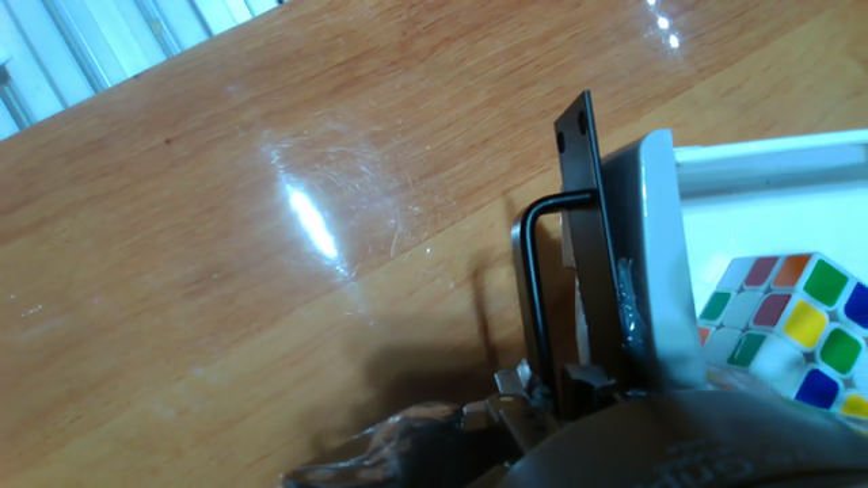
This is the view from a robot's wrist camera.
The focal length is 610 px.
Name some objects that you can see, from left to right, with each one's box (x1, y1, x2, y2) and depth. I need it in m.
- white plastic tray: [675, 130, 868, 314], 0.293 m
- colorful puzzle cube: [698, 253, 868, 419], 0.230 m

